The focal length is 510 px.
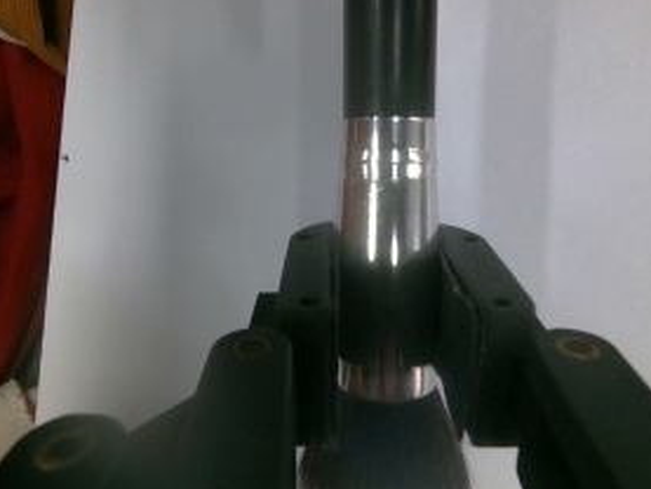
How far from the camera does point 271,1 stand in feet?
0.517

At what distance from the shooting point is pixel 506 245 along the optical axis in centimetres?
15.2

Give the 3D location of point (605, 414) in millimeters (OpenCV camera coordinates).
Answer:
(30, 18, 54)

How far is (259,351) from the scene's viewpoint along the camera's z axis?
6.7cm

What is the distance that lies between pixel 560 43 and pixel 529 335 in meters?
0.114

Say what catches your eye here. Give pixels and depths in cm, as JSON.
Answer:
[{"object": "silver ferrule", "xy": [386, 189], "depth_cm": 7.4}]

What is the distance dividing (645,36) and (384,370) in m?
0.132

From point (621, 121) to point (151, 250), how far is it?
5.86 inches

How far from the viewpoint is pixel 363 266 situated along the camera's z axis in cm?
8.0

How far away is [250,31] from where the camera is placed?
159mm

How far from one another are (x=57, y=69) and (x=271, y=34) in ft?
0.356

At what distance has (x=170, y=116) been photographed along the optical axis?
0.162m

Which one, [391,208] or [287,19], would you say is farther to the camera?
[287,19]

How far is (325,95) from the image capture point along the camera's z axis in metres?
0.156

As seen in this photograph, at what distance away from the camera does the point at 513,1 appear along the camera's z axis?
150 millimetres

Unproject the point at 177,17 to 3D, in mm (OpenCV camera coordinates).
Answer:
(-47, -72, 161)

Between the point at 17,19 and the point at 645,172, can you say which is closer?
the point at 645,172

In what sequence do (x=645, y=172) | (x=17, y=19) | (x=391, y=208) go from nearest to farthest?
(x=391, y=208) < (x=645, y=172) < (x=17, y=19)
